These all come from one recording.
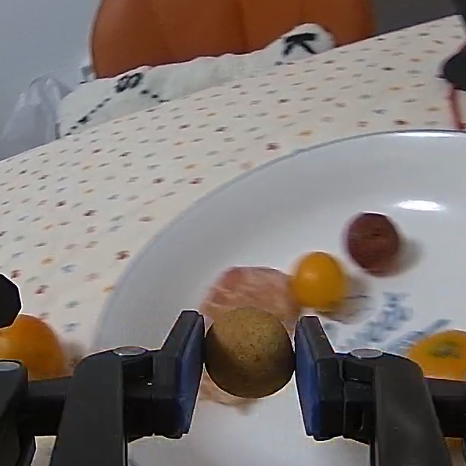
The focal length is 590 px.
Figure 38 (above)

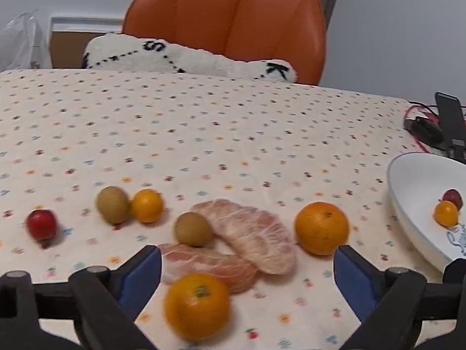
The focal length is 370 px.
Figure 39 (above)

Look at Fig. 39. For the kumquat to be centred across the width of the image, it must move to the right.
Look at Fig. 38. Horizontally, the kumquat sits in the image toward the right.
